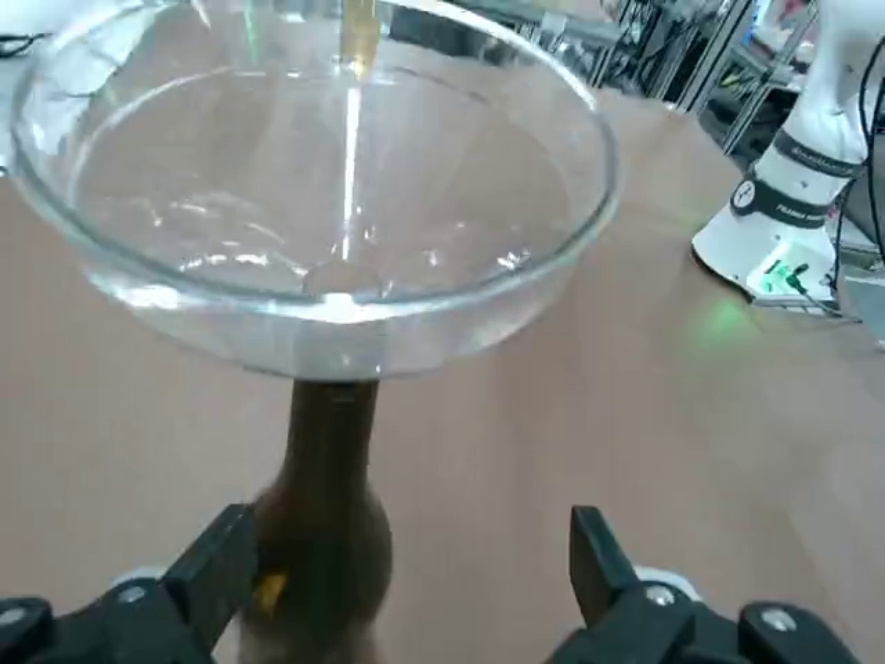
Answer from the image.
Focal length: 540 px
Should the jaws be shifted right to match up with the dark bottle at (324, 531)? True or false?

false

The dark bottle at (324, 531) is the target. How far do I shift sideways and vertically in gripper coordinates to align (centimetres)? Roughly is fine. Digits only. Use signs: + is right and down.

[-5, 4]

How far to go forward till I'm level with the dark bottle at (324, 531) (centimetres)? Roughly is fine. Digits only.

7

